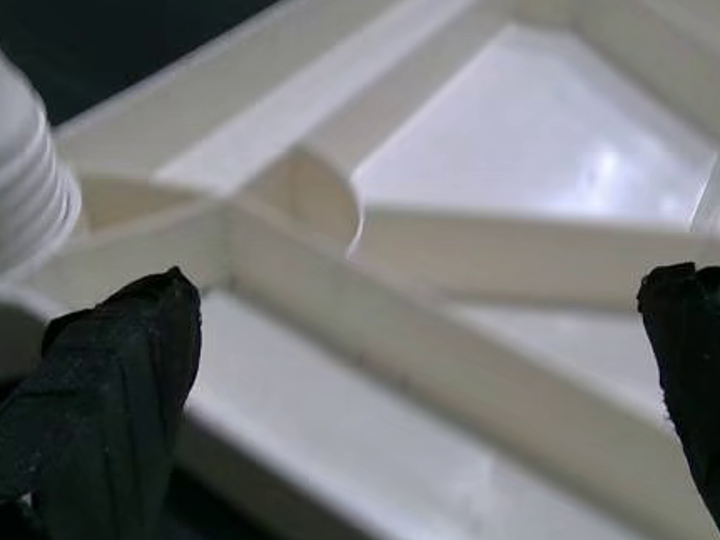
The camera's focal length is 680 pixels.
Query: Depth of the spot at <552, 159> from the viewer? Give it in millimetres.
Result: I'd estimate 261 millimetres.
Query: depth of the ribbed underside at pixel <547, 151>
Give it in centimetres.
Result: 26.5 centimetres.
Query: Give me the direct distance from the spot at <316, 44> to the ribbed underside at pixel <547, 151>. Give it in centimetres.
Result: The distance is about 10.8 centimetres.
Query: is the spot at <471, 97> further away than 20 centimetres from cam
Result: Yes
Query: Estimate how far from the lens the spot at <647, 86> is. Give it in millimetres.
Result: It's about 303 millimetres away.
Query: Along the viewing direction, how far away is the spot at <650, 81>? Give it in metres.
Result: Maybe 0.302 metres.
